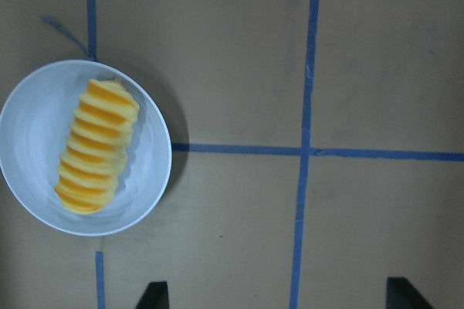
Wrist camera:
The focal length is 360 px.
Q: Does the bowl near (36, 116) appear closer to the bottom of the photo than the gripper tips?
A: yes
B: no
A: B: no
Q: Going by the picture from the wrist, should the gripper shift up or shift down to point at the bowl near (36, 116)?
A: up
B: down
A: A: up
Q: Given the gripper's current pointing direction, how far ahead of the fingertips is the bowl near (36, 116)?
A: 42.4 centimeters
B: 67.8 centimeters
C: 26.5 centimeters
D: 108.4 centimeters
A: C: 26.5 centimeters
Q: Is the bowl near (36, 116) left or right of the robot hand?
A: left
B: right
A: A: left
